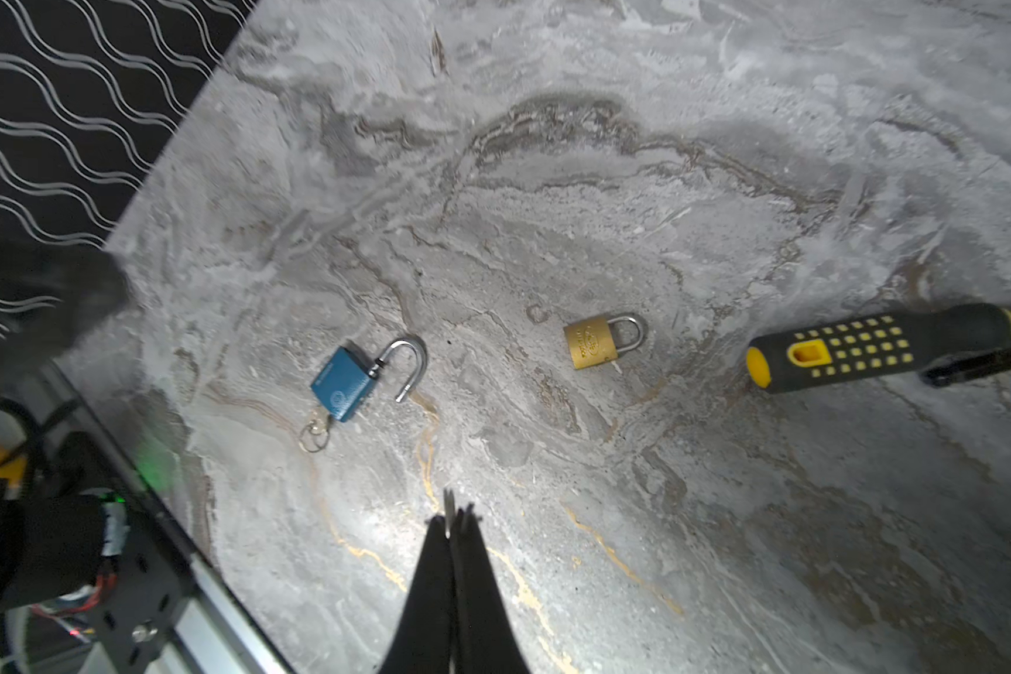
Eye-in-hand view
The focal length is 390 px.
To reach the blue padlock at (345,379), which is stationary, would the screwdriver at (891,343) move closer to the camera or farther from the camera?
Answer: farther
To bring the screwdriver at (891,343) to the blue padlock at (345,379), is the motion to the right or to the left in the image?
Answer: left
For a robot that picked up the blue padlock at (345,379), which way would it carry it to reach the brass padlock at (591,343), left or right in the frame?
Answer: right
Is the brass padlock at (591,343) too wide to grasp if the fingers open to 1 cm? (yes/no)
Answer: Yes.
